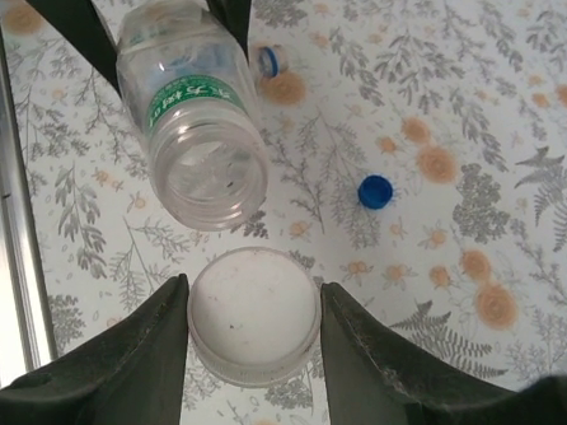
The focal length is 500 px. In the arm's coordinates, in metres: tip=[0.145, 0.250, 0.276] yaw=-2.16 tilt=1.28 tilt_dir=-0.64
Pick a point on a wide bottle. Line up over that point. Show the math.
Wide bottle: at (193, 129)
Spot straight below the gripper: (256, 291)
Gap right in the image ≈ -0.022 m
Gap up in the image ≈ 0.056 m
Image right, in the arm's axes = (cos(yaw), sin(yaw)) = (cos(-2.16), sin(-2.16)) = (-0.556, -0.831)
Image up, in the arm's axes = (-sin(yaw), cos(yaw)) = (0.831, -0.556)
Move = gap right * image right + gap up * image up = -0.022 * (-0.556, -0.831) + 0.056 * (0.831, -0.556) = (0.059, -0.013) m
New position = tip + move = (0.145, 0.250) + (0.059, -0.013) = (0.204, 0.237) m
Distance to move = sqrt(0.059^2 + (-0.013)^2) = 0.060 m
Lined up before the move (within 0.02 m)? 0.060 >= 0.02, so no
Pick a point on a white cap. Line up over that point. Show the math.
White cap: at (253, 309)
Spot straight below the gripper: (256, 291)
Gap right in the image ≈ -0.001 m
Gap up in the image ≈ -0.006 m
Image right, in the arm's axes = (cos(yaw), sin(yaw)) = (cos(-2.16), sin(-2.16)) = (-0.556, -0.831)
Image up, in the arm's axes = (-sin(yaw), cos(yaw)) = (0.831, -0.556)
Move = gap right * image right + gap up * image up = -0.001 * (-0.556, -0.831) + (-0.006) * (0.831, -0.556) = (-0.004, 0.004) m
New position = tip + move = (0.145, 0.250) + (-0.004, 0.004) = (0.141, 0.254) m
Distance to move = sqrt((-0.004)^2 + 0.004^2) = 0.006 m
Lined up before the move (within 0.02 m)? 0.006 < 0.02, so yes
